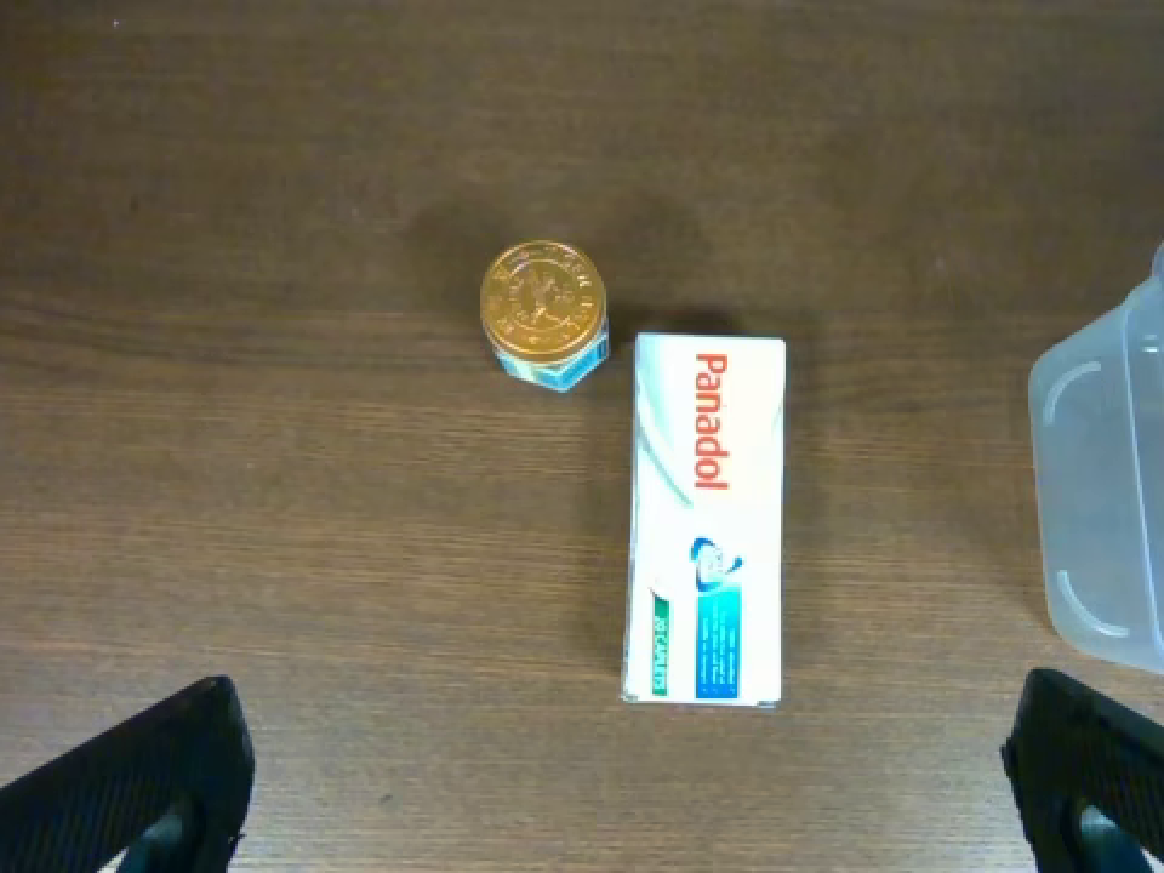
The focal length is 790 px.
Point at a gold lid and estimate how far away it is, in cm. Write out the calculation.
Pixel: (541, 294)
Edge pixels: (481, 301), (605, 301)
Size in the image = 605 - 481 = 124 px
Real size ≈ 3.9 cm
Depth = focal length × real size / size in the image = 790 × 3.9 / 124 = 24.8 cm
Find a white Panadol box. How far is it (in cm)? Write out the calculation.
Pixel: (702, 629)
Edge pixels: (701, 701), (707, 337)
Size in the image = √((707 - 701)² + (701 - 337)²) = 364 px
Real size ≈ 11.9 cm
Depth = focal length × real size / size in the image = 790 × 11.9 / 364 = 25.8 cm
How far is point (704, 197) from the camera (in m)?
0.309
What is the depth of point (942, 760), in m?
0.274
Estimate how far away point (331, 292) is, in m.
0.301
